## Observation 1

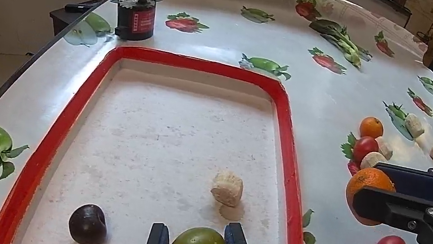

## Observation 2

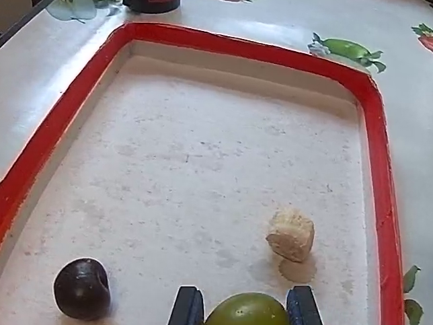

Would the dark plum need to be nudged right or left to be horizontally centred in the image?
right
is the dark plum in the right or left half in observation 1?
left
